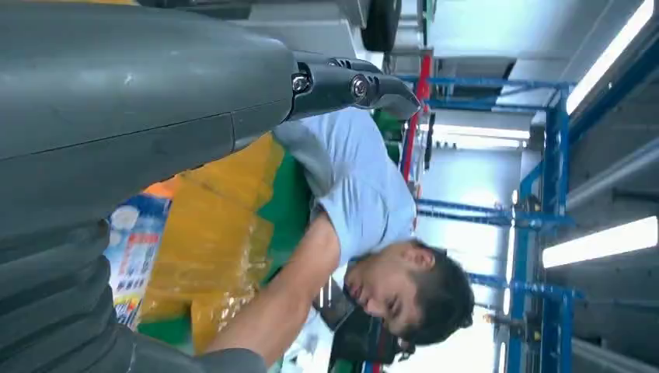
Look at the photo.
Compare the depth of the spot at pixel (362, 318) and the spot at pixel (195, 311); which is closer to the camera?
The spot at pixel (195, 311).
what's the real distance the spot at pixel (362, 318) to the spot at pixel (195, 311)
1290 millimetres.
